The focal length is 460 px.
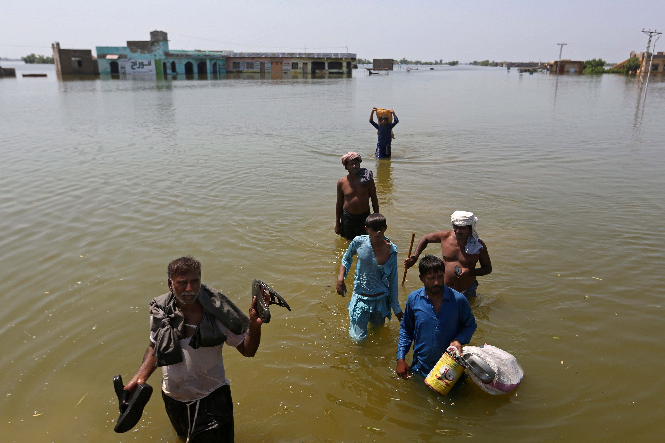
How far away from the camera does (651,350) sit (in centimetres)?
486

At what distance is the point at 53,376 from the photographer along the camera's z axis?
468 cm

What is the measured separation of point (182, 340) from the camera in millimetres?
3031

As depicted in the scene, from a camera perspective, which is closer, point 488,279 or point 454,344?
point 454,344

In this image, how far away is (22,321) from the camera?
18.4ft

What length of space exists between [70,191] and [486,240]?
9194 millimetres

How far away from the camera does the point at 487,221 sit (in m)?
9.28

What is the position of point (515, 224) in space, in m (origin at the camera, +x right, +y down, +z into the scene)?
(3.62, 0.05, 9.07)

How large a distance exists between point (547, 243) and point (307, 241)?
13.9 feet

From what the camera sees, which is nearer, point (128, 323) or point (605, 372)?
point (605, 372)

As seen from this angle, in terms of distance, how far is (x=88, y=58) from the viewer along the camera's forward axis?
7295 cm

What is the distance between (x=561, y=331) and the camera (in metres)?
5.28

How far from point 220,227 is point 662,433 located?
7.13 metres

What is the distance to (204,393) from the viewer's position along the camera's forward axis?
310 centimetres

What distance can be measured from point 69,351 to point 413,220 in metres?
6.34

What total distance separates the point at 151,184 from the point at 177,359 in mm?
9407

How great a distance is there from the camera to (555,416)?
3988 millimetres

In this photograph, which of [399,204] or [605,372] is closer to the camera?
[605,372]

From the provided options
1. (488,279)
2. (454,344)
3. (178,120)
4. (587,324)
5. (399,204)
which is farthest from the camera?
(178,120)

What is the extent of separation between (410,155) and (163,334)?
47.4ft

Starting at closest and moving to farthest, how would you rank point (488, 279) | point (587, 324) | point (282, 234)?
point (587, 324)
point (488, 279)
point (282, 234)

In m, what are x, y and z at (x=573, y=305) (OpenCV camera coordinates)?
(3.10, 1.08, 5.86)

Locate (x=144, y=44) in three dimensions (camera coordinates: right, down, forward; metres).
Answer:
(-28.45, -26.85, 71.37)
